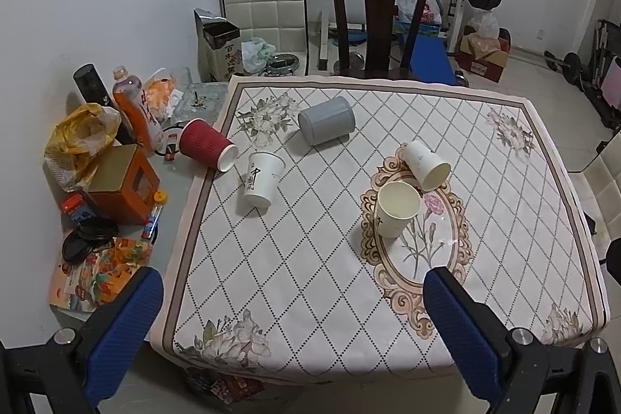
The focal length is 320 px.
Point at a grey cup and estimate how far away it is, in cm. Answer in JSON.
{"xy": [326, 121], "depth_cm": 64.6}
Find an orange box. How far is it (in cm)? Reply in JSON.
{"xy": [124, 184], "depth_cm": 52.0}
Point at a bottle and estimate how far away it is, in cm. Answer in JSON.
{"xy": [136, 109], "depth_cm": 61.8}
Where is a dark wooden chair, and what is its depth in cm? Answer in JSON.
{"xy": [379, 16], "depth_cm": 123.8}
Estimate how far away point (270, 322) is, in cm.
47.1
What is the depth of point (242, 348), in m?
0.446
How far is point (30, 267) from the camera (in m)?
0.449
